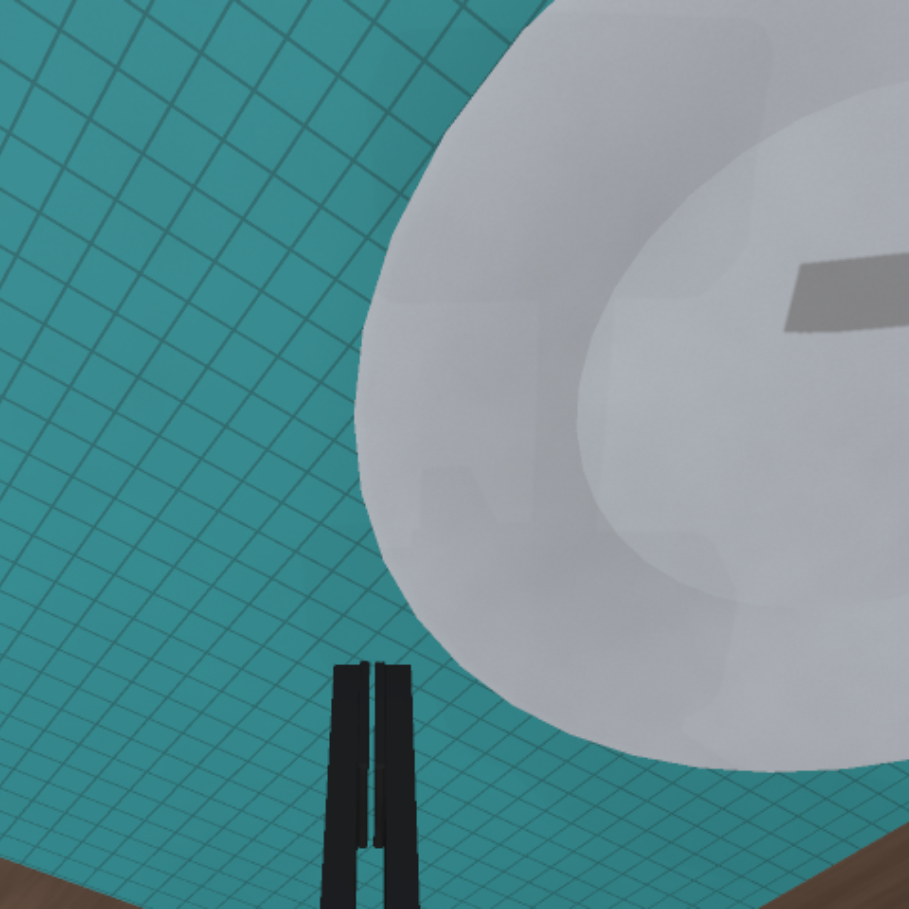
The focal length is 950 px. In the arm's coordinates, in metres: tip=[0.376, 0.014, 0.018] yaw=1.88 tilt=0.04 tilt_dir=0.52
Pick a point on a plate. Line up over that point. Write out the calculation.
Plate: at (790, 374)
Where the gripper would land: (372, 357)
Error right in the image ≈ 0.097 m
Error up in the image ≈ -0.011 m
Image right, in the arm's axes = (cos(yaw), sin(yaw)) = (cos(1.88), sin(1.88)) = (-0.304, 0.953)
Image up, in the arm's axes = (-sin(yaw), cos(yaw)) = (-0.953, -0.304)
Move = error right * image right + error up * image up = 0.097 * (-0.304, 0.953) + (-0.011) * (-0.953, -0.304) = (-0.019, 0.096) m
Goal = tip + move = (0.376, 0.014) + (-0.019, 0.096) = (0.357, 0.110) m
Length of the move = sqrt((-0.019)^2 + 0.096^2) = 0.098 m
Lined up to begin with (within 0.02 m)? 0.098 >= 0.02, so no
